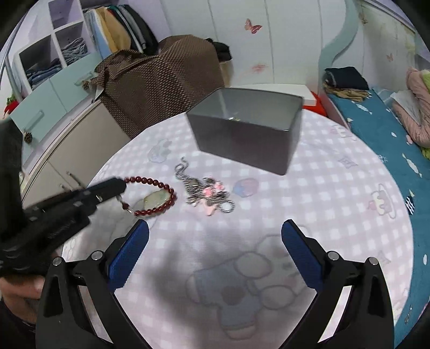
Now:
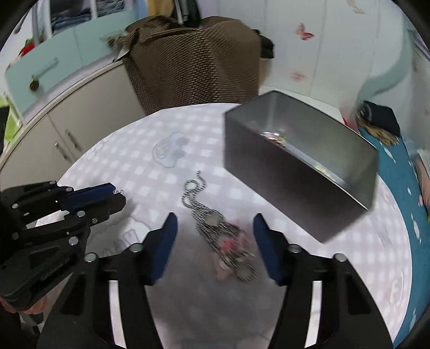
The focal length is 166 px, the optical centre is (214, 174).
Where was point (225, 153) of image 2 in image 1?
[196, 140]
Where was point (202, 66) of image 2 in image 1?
[169, 86]
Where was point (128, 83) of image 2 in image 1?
[110, 117]
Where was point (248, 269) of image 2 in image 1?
[227, 202]
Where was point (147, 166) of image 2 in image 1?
[146, 166]
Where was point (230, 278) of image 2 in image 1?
[216, 213]
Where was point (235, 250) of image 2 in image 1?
[215, 193]
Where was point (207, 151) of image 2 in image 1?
[186, 144]
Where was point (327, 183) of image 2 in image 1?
[252, 127]
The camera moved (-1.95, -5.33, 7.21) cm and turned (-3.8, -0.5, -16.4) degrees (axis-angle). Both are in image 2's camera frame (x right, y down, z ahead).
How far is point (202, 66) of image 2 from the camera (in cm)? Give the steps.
In image 1: (169, 86)
Lens distortion: too large to triangulate
Depth by eye ≈ 47.1 cm
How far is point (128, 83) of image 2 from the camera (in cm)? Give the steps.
In image 1: (110, 117)
Lens distortion: too large to triangulate
Depth by eye ≈ 65.6 cm
